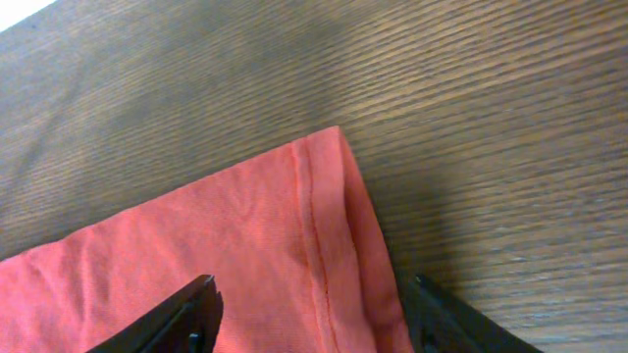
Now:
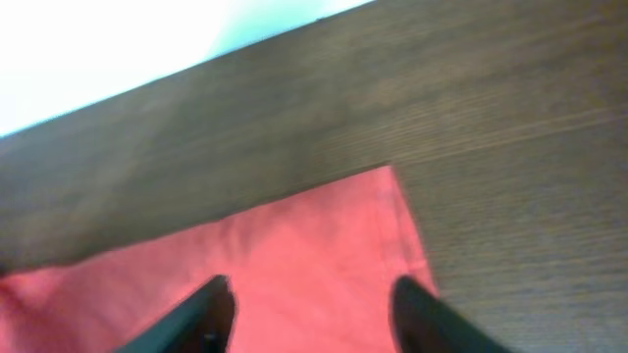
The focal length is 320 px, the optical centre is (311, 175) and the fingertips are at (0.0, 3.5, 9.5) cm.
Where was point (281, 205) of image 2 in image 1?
[154, 207]
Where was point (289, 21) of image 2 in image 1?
out of view
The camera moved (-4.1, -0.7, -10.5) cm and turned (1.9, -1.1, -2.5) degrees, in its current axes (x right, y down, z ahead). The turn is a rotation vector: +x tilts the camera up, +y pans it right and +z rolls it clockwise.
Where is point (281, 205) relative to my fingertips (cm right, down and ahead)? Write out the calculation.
Same point in image 1: (154, 207)
Lens distortion: small
With the camera's turn undone = (154, 207) rotated by (-1.9, 1.1, 2.5) degrees = (160, 211)
Shift in x = 160 - 281 = -121 px
Pixels from centre = 160 - 311 = -151 px
Depth = (focal length * move right - pixels from centre * move ahead) / shift = (320 * (-4.1) - (-151) * (-10.5)) / (-121) = (-1312 - 1585.5) / (-121) = -2897.5 / (-121) = 23.9 cm
Right of the camera = (x - centre x) * depth / focal length = (281 - 311) * 23.9 / 320 = -2.2 cm
Down from the camera = (y - centre y) * depth / focal length = (205 - 175) * 23.9 / 320 = 2.2 cm
Offset = (right, down, depth) - fingertips = (-2.2, 2.2, 23.9) - (0.0, 3.5, 9.5) = (-2.2, -1.3, 14.4) cm
Is that point where the fingertips would close? no
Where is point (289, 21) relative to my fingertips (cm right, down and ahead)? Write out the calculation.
Same point in image 1: out of view, so can't triangulate
Depth by eye ≈ 27.5 cm
Right of the camera ≈ -1.8 cm
Down from the camera ≈ -13.4 cm
Offset = (right, down, depth) - fingertips = (-1.8, -13.4, 27.5) - (0.0, 3.5, 9.5) = (-1.8, -16.9, 18.0) cm
Is that point where the fingertips would close? no
